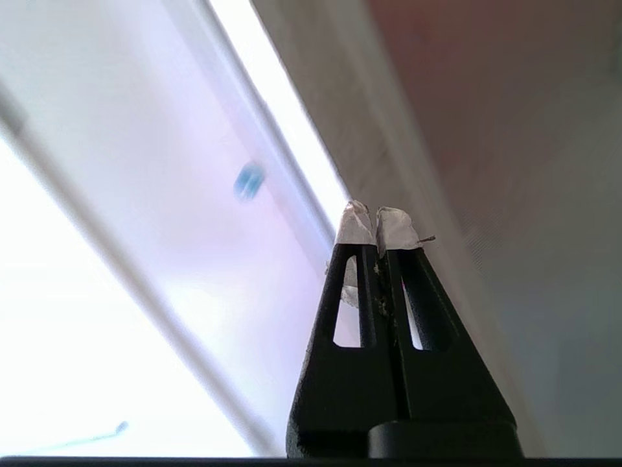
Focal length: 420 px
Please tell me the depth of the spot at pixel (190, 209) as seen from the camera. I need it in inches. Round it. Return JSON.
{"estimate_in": 38}
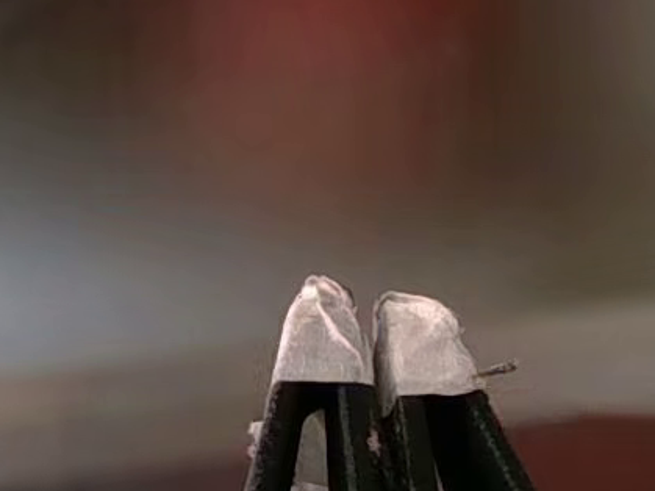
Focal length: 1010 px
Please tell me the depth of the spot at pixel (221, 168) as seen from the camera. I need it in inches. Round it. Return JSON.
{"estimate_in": 14}
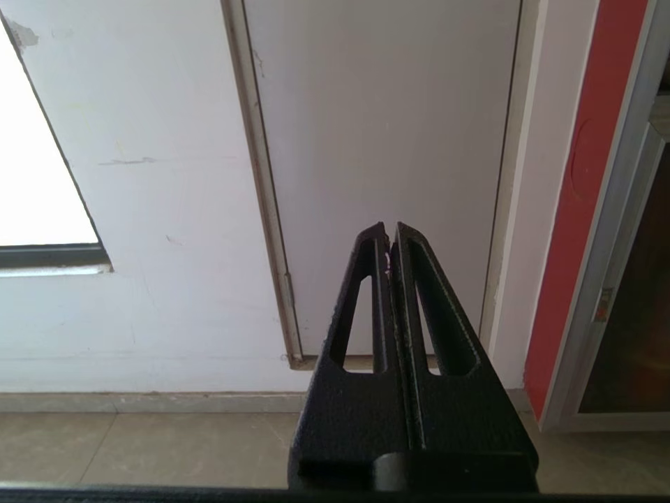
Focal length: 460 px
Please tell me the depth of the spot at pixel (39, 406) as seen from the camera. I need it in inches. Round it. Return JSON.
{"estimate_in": 61}
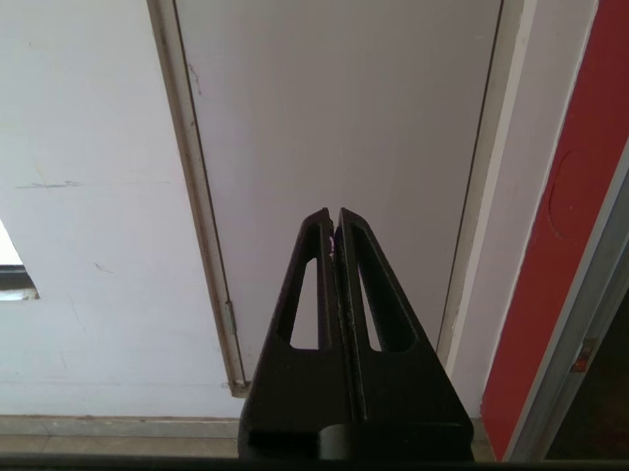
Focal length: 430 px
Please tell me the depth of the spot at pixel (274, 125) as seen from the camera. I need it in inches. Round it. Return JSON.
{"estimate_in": 31}
